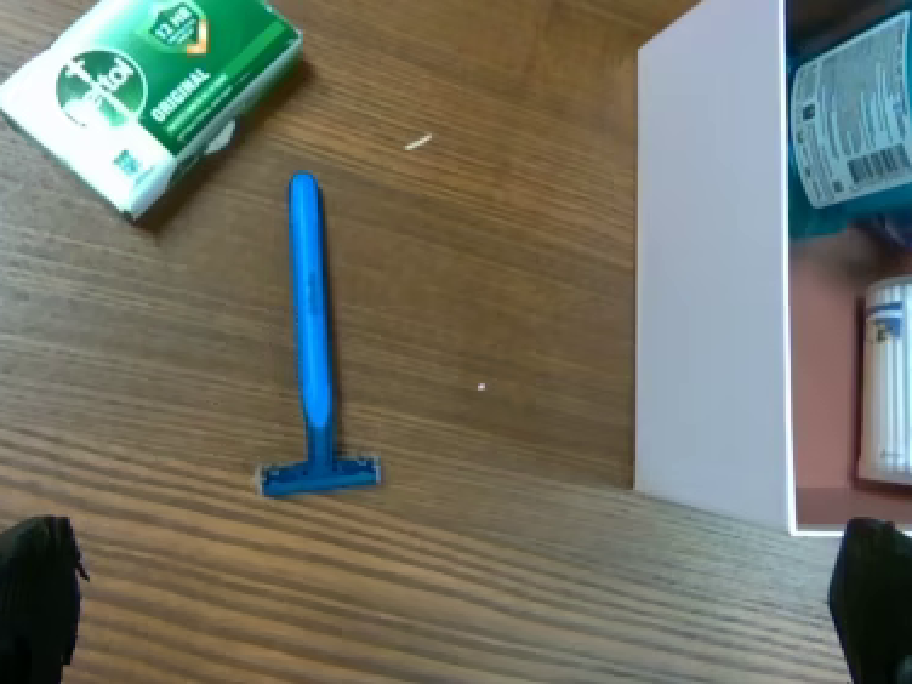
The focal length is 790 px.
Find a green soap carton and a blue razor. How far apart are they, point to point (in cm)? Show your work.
Green soap carton: pixel (132, 95), depth ≈ 25.4 cm
Blue razor: pixel (321, 474), depth ≈ 27.5 cm
Difference in the image plane ≈ 14.0 cm
Depth difference = 27.5 − 25.4 = 2.1 cm
Straight-line distance = √(difference in the image plane² + depth difference²) = √(14.0² + 2.1²) = 14.2 cm
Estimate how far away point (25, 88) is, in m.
0.246
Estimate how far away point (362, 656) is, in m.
0.281
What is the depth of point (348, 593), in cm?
28.2
